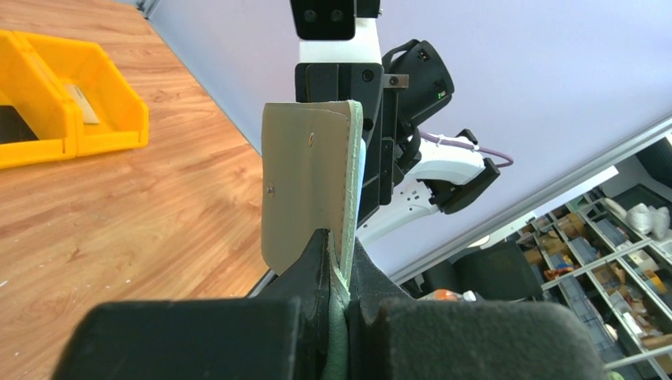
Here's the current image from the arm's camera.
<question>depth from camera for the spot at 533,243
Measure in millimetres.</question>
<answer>5424 millimetres or so.</answer>
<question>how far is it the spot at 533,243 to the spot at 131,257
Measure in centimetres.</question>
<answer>Around 601.3 centimetres, point to point.</answer>
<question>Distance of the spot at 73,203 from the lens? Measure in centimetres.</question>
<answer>I'd estimate 47.1 centimetres.</answer>
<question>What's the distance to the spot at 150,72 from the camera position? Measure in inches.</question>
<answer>It's about 29.5 inches away.</answer>
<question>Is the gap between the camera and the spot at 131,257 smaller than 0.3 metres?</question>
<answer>no</answer>
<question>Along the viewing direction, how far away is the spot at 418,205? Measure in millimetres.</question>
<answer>It's about 583 millimetres away.</answer>
